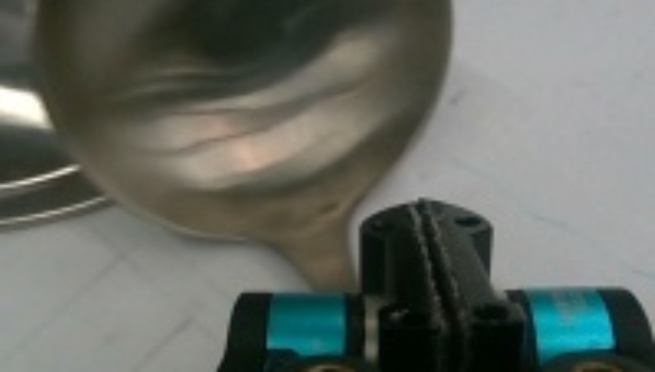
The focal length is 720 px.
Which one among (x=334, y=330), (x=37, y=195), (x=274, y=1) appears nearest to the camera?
(x=334, y=330)

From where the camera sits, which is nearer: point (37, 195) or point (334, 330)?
point (334, 330)

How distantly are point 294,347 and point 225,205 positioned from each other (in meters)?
0.041

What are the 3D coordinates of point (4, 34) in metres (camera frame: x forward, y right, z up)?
(0.154, -0.067, 0.031)

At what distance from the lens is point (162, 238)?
13.6 centimetres

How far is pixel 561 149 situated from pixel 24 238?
106mm

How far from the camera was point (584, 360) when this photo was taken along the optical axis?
0.224 feet

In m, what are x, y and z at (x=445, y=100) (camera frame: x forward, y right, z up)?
(0.150, 0.025, 0.018)

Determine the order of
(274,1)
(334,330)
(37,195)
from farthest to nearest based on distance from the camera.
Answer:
1. (37,195)
2. (274,1)
3. (334,330)

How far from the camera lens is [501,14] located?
0.163 meters

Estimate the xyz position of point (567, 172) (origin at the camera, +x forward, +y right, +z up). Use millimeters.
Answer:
(139, 47, 2)

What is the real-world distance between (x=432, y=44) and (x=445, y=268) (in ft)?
0.167

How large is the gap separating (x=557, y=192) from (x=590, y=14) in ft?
0.161

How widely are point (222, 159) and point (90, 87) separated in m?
0.022

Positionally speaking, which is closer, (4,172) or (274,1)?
(274,1)

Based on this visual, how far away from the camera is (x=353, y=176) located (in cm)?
12.0

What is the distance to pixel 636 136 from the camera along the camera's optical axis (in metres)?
0.143

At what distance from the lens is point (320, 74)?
11.6 centimetres

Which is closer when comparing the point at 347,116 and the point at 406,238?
the point at 406,238

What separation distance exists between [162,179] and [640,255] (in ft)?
0.280

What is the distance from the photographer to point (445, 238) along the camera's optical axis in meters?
0.088

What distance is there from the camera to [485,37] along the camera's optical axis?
15.9 cm

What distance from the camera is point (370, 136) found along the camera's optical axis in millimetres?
121
